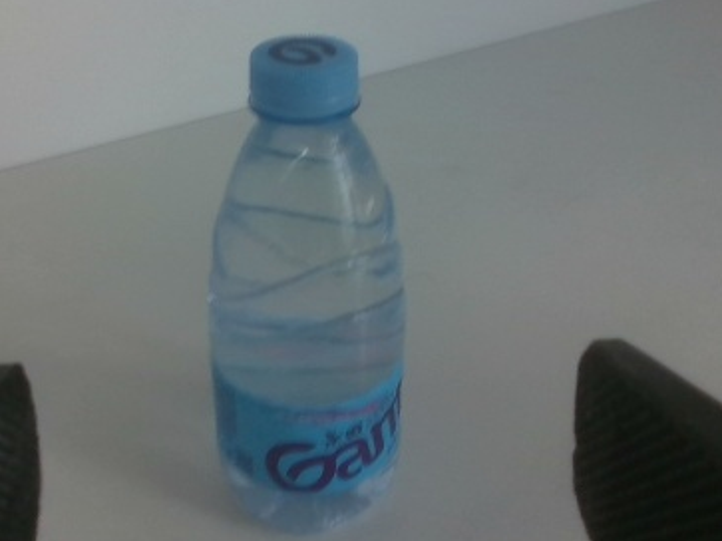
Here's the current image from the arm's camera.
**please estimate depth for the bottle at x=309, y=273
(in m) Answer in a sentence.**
In this image, the depth of the bottle at x=309, y=273 is roughly 0.252 metres.

